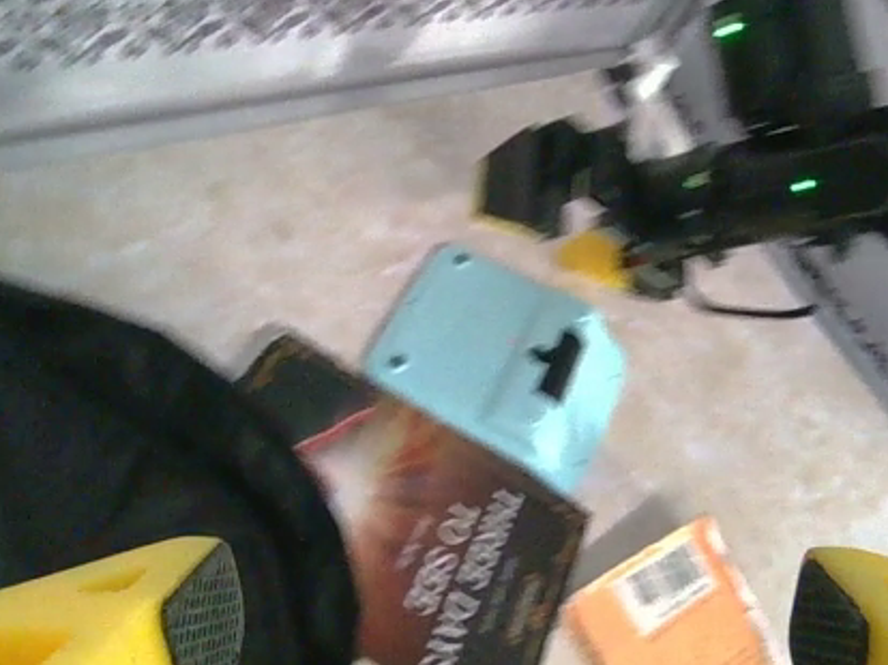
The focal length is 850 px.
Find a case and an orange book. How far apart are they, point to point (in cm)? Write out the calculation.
Case: pixel (492, 367), depth ≈ 49.8 cm
Orange book: pixel (696, 646), depth ≈ 44.9 cm
Offset in the image plane ≈ 18.1 cm
Depth offset = 49.8 - 44.9 = 4.9 cm
Total distance = sqrt(offset in the image plane^2 + depth offset^2) = sqrt(18.1^2 + 4.9^2) = 18.8 cm
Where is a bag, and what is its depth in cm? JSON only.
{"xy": [9, 485], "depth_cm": 31.4}
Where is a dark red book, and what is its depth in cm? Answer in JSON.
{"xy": [449, 560], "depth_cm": 44.0}
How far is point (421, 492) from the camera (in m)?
0.455
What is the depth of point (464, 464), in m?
0.474
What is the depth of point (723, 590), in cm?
47.0
